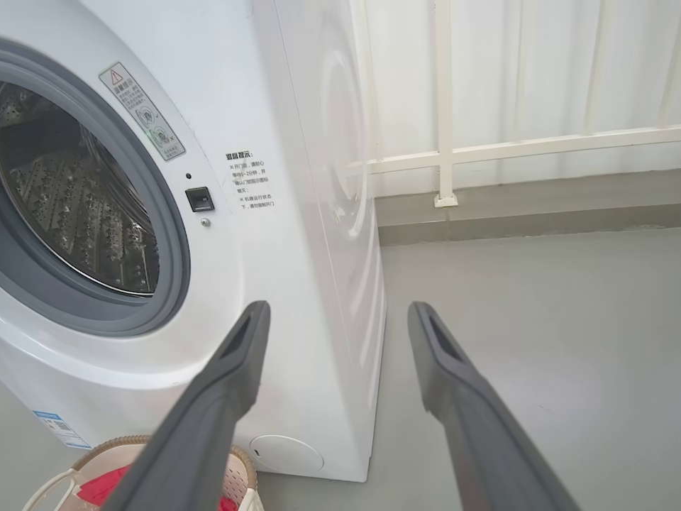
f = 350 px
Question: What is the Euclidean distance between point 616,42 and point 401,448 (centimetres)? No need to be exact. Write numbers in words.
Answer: One hundred ten centimetres.

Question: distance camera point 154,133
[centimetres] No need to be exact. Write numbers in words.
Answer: Twenty-eight centimetres.

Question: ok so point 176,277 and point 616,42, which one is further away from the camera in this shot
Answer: Point 616,42.

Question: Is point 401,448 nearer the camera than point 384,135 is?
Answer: Yes.

